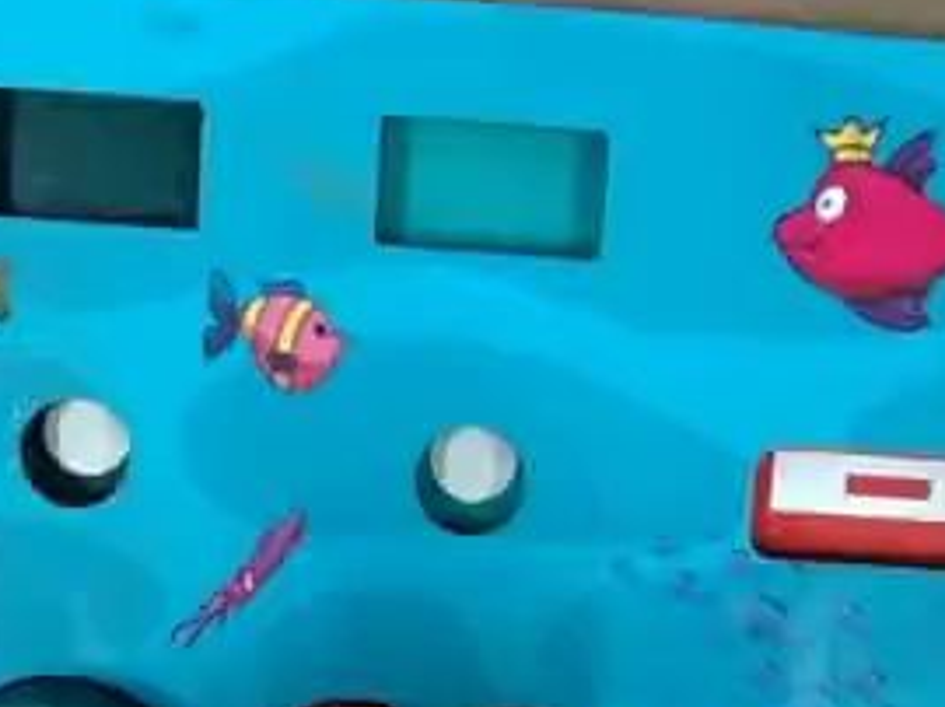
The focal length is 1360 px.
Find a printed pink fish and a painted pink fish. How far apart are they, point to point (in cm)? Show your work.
Printed pink fish: pixel (292, 334), depth ≈ 15.4 cm
Painted pink fish: pixel (873, 243), depth ≈ 15.5 cm
Difference across the image ≈ 6.7 cm
Depth difference = 15.5 − 15.4 = 0.1 cm
Distance = √(difference across the image² + depth difference²) = √(6.7² + 0.1²) = 6.7 cm
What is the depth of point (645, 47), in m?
0.15
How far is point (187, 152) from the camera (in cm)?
15.2
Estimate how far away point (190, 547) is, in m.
0.16
